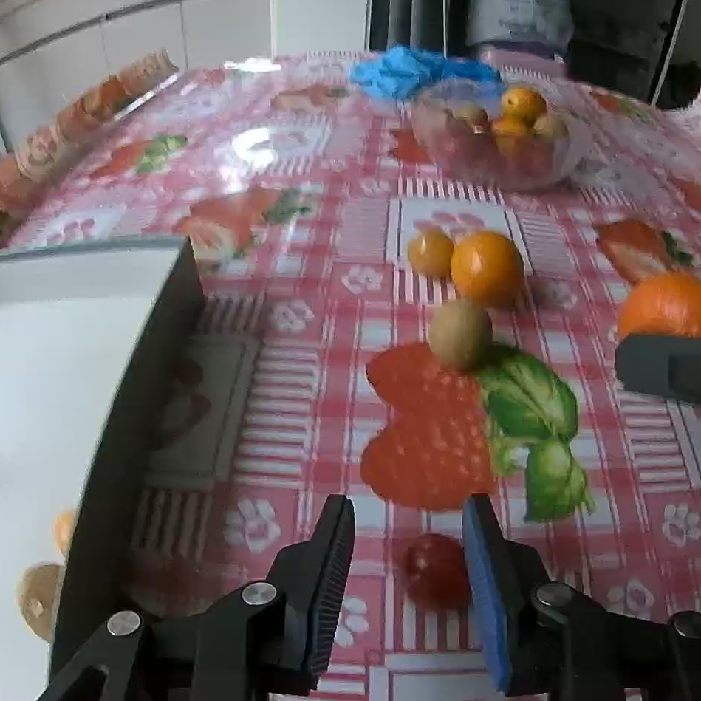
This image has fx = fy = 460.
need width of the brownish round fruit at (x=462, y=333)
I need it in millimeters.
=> Just about 25 mm.
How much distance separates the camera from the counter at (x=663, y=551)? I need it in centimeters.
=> Estimated at 14 cm.
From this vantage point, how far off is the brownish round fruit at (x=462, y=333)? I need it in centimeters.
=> The brownish round fruit at (x=462, y=333) sits about 17 cm away.
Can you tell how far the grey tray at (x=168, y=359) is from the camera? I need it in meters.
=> 0.16 m from the camera.
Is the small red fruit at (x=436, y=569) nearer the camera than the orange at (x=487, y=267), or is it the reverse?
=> The small red fruit, by the look of it.
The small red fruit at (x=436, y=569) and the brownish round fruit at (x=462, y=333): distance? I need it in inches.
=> About 3 in.
